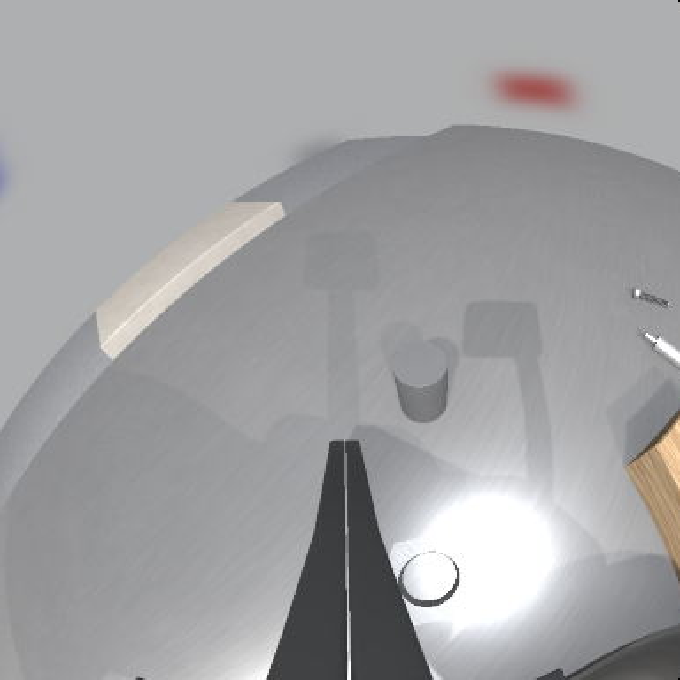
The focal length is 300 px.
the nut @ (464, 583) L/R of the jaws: right
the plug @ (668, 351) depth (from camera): 11.1 centimeters
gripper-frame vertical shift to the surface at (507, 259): 9.3 centimeters up
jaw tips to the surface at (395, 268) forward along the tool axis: 14.1 centimeters
